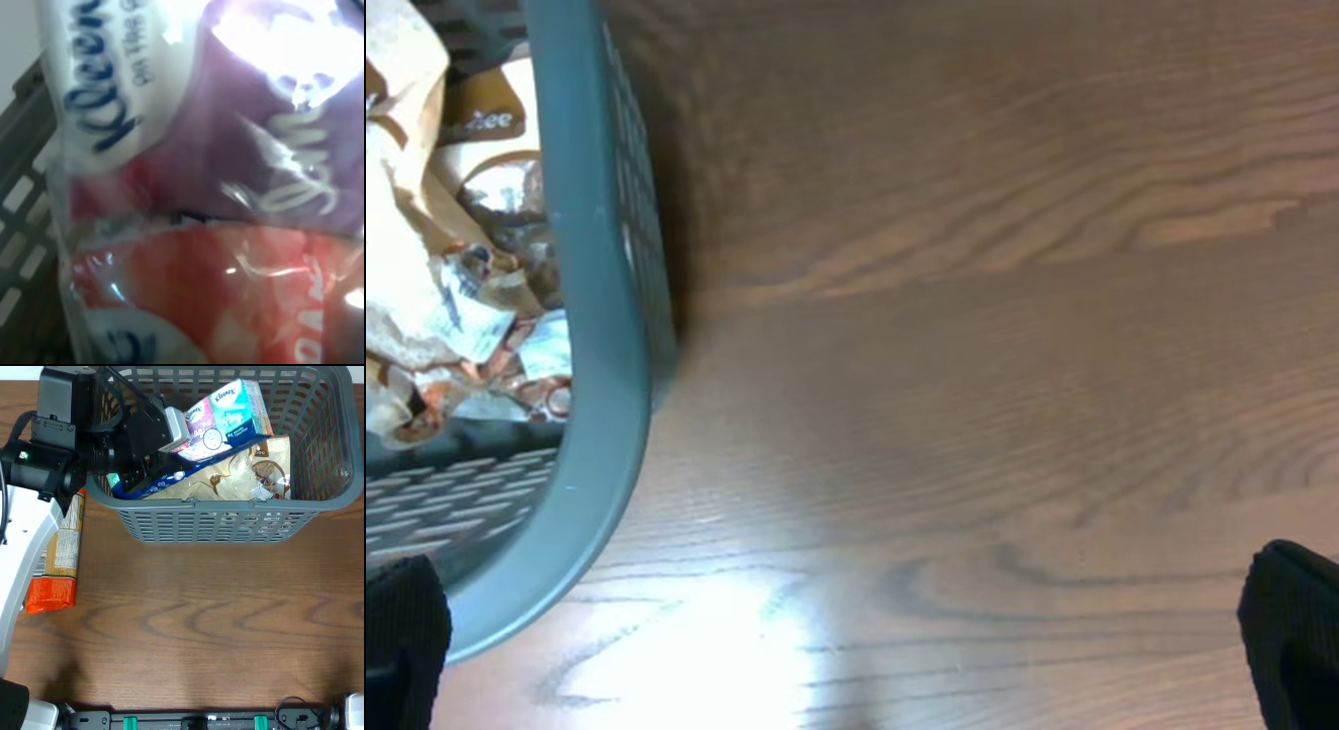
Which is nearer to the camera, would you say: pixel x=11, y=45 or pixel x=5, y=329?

Pixel x=5, y=329

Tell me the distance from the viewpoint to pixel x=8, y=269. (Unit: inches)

11 inches

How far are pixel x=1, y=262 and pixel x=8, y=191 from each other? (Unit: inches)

2 inches

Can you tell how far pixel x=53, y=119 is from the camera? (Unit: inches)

11 inches

